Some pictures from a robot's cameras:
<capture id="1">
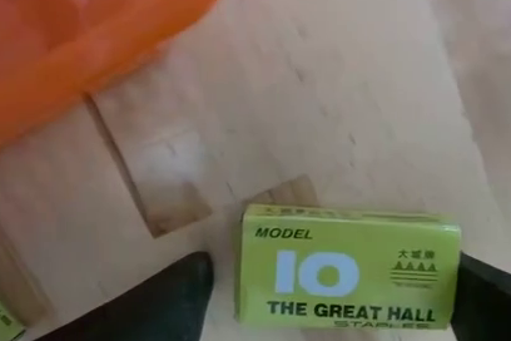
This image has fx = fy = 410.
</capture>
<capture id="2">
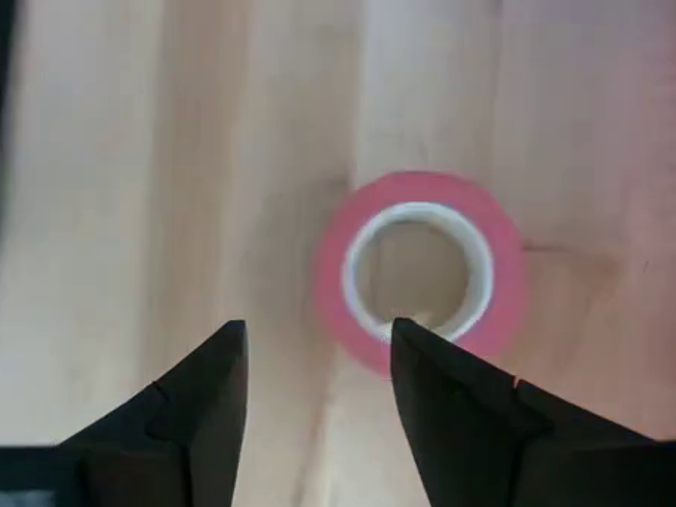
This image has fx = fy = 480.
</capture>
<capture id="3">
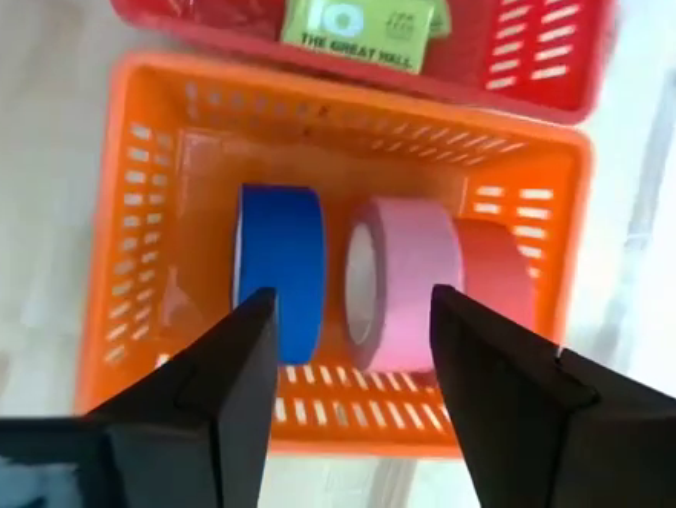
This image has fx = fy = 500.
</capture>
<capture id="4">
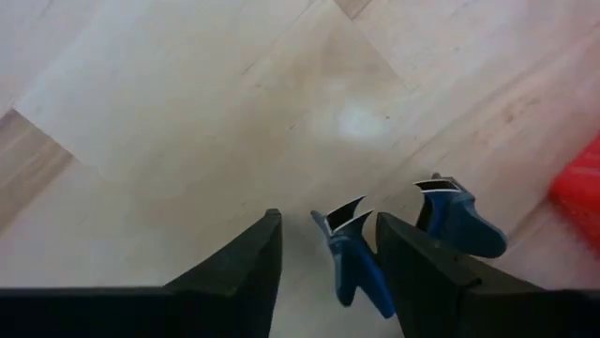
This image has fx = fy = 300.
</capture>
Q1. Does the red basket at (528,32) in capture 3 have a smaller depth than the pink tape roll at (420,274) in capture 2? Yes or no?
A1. No

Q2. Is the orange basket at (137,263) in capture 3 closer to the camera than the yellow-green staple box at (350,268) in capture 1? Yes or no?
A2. No

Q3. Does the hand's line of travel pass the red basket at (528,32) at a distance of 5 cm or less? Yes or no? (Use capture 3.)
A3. No

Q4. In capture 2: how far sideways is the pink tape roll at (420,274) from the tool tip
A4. Right 3.6 cm

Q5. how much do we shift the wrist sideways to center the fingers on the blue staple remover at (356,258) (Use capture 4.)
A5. Right 0.9 cm

